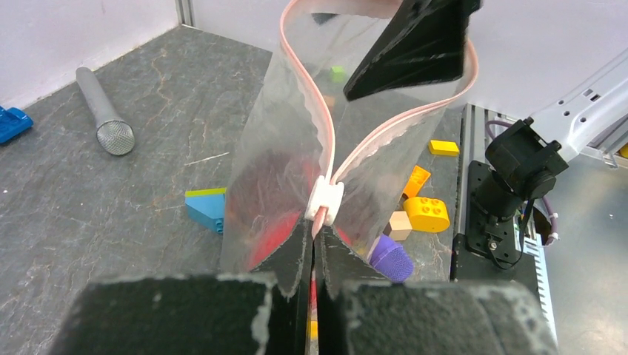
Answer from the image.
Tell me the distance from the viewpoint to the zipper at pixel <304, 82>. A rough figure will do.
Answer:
139 mm
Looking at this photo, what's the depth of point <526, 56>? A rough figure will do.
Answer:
621 mm
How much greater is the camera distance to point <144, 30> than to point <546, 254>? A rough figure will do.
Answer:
238 mm
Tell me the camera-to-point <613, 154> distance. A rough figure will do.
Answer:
669 mm
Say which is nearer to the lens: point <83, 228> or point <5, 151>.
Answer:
point <83, 228>
